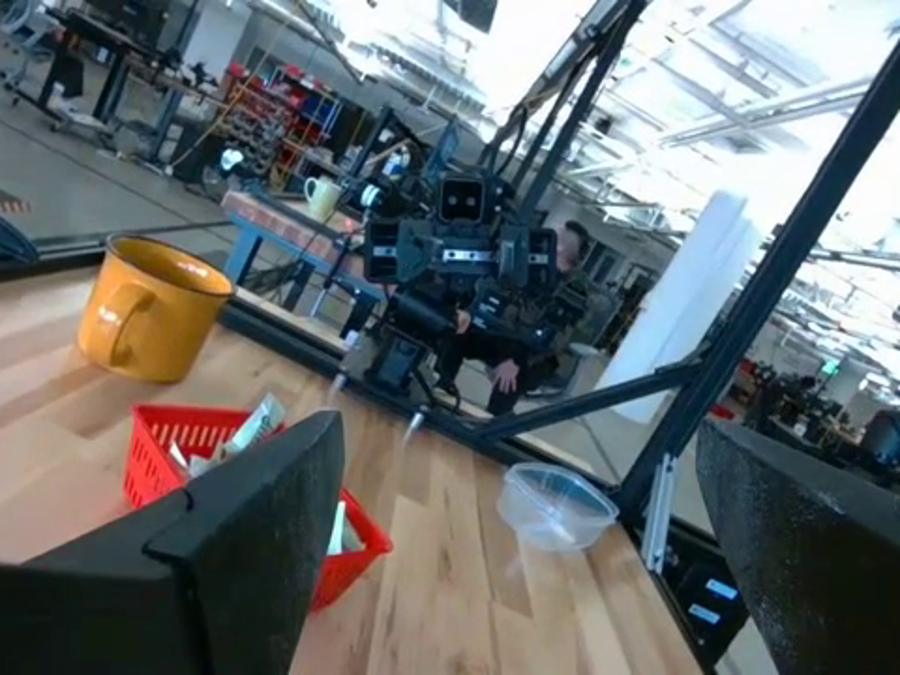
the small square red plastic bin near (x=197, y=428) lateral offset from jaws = Left 199 mm
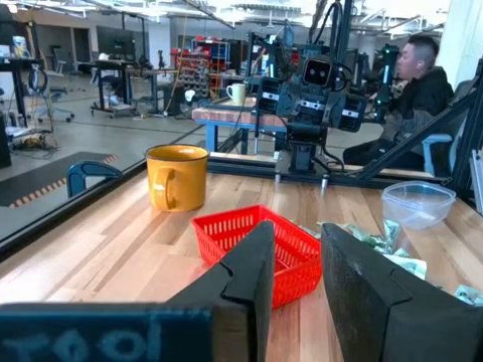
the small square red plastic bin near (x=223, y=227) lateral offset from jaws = Left 77 mm
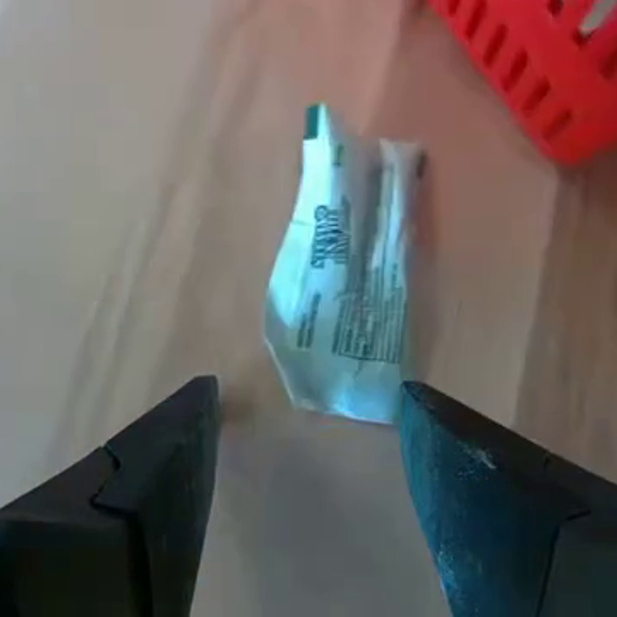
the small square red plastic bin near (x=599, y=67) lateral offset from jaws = Right 47 mm
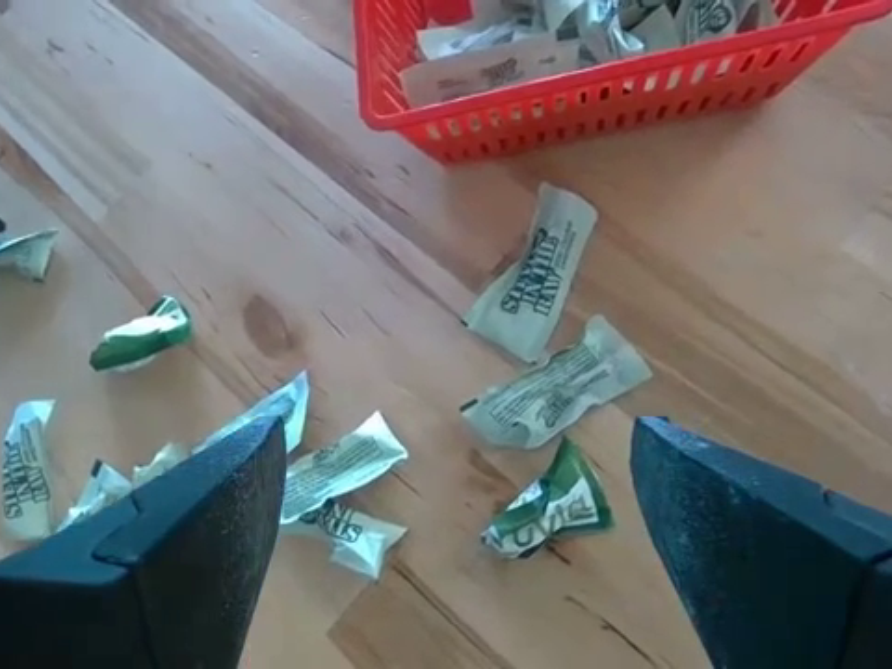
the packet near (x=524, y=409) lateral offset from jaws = Right 30 mm
